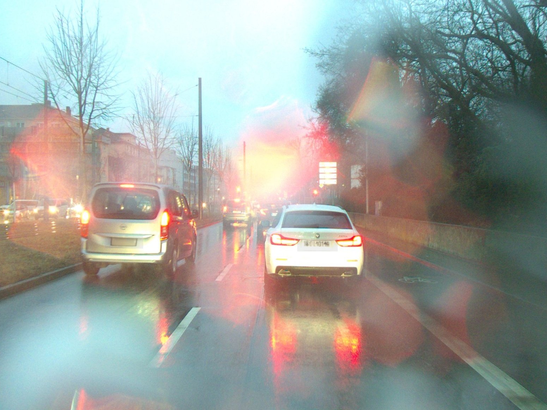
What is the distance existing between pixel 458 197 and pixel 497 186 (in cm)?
216

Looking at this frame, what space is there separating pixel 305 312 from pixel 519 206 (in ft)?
24.7

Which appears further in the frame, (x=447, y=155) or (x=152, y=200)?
(x=447, y=155)

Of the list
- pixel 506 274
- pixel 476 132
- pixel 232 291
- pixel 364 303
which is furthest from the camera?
pixel 476 132

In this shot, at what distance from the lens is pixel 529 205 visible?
44.7 ft

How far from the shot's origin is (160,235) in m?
10.5

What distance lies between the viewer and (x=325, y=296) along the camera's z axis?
383 inches

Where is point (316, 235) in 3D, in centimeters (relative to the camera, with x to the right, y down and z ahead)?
(75, 50, 977)

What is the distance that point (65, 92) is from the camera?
17.0 meters

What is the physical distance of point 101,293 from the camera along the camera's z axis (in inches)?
406

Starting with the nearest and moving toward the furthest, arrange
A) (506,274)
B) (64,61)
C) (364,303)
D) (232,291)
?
(364,303), (232,291), (506,274), (64,61)

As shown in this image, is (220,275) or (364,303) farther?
(220,275)

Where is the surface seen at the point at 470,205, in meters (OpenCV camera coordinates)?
(6.30, 0.02, 17.92)

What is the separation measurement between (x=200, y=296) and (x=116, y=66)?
28.7 feet

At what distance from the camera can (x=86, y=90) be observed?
16.9m

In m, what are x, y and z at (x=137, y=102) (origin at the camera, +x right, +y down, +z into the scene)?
(-6.34, -4.55, 26.66)

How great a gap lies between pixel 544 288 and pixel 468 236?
14.5 feet

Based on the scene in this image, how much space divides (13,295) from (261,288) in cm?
392

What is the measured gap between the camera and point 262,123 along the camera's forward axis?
58348 mm

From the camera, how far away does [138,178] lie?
34.2ft

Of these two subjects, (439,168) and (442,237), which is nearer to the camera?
(442,237)

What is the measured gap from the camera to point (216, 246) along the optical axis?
10298 millimetres

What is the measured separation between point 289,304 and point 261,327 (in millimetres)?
596
